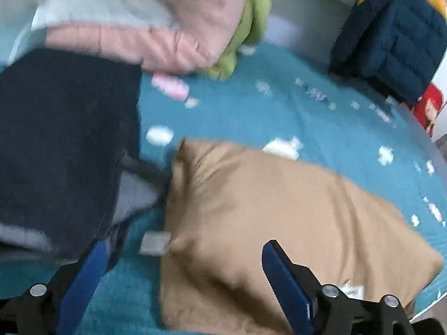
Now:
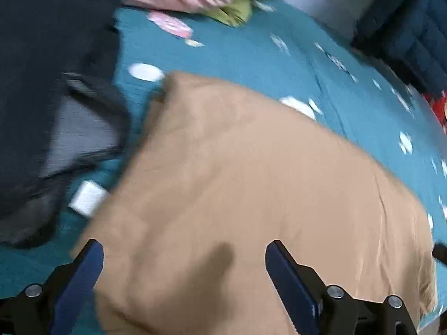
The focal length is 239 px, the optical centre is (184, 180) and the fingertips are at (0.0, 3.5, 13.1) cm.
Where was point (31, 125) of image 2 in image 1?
[100, 191]
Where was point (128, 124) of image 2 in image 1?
[165, 187]
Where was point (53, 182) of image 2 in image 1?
[114, 228]
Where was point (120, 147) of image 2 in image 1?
[161, 202]
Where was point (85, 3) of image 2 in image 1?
[114, 90]
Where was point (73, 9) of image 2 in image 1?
[107, 97]
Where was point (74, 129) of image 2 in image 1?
[128, 191]
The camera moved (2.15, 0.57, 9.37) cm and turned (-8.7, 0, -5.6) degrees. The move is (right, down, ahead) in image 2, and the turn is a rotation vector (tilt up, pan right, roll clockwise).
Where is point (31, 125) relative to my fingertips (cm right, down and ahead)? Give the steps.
Match in image 1: (100, 191)
Lens distortion: too large to triangulate
Depth by eye ≈ 13.8 cm
Right of the camera ≈ -10.6 cm
Down from the camera ≈ -3.8 cm
From the fingertips = (right, down, depth) - fingertips = (-10.6, -3.8, 13.8) - (0.0, 3.5, 13.1) = (-10.6, -7.3, 0.7) cm
Between the fingers? no
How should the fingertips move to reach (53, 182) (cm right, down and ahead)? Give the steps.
Match in image 1: (114, 228)
Lens distortion: too large to triangulate
Depth by eye ≈ 17.0 cm
Right of the camera ≈ -10.4 cm
Down from the camera ≈ 0.1 cm
From the fingertips = (right, down, depth) - fingertips = (-10.4, 0.1, 17.0) - (0.0, 3.5, 13.1) = (-10.4, -3.4, 3.9) cm
Between the fingers? no
